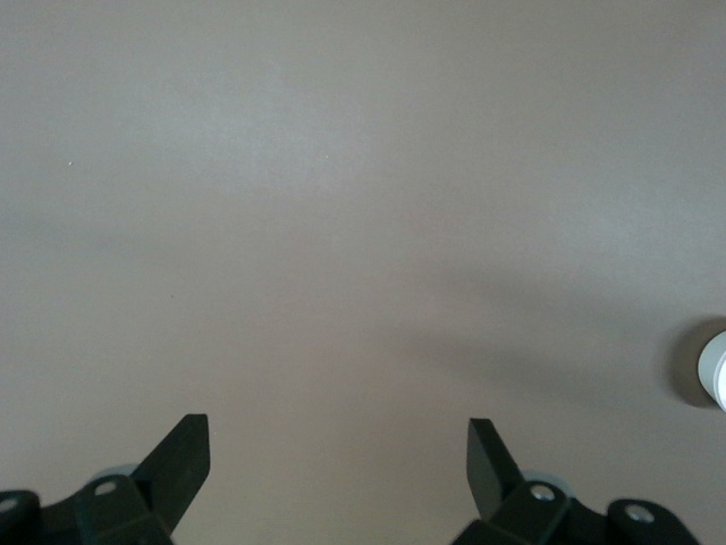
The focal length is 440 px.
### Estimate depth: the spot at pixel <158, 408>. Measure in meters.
0.592m.

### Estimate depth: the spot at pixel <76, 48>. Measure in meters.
0.527m.

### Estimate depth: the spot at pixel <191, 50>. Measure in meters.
0.520m.

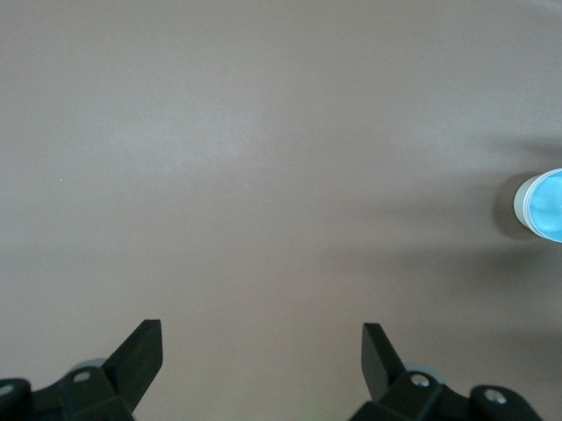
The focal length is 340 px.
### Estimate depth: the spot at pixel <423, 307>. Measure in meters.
0.628m.

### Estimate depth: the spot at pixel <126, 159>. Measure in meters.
0.620m.

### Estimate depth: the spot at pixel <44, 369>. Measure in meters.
0.678m.

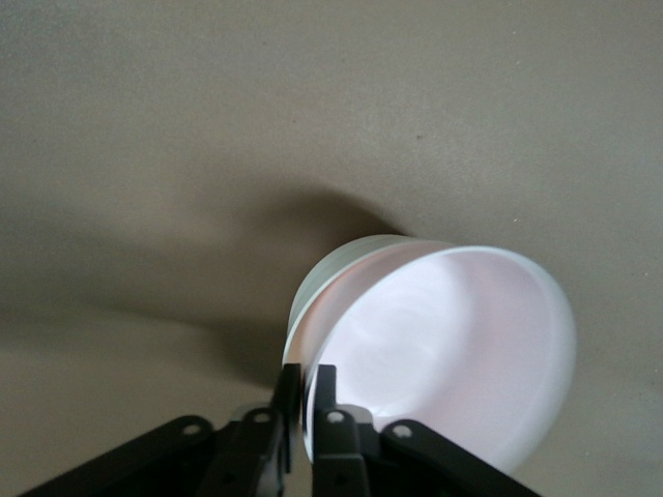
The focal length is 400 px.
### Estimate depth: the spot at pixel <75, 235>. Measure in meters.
0.174m.

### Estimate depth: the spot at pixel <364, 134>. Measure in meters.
0.193m.

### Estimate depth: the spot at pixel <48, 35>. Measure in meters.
0.149m.

